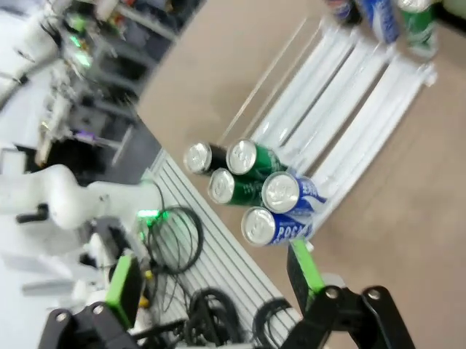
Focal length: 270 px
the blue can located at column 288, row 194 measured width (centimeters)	4.7
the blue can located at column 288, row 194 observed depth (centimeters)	32.1
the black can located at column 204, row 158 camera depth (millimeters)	410
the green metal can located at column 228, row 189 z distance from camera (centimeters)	37.8
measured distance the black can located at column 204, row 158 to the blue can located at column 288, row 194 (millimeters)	152
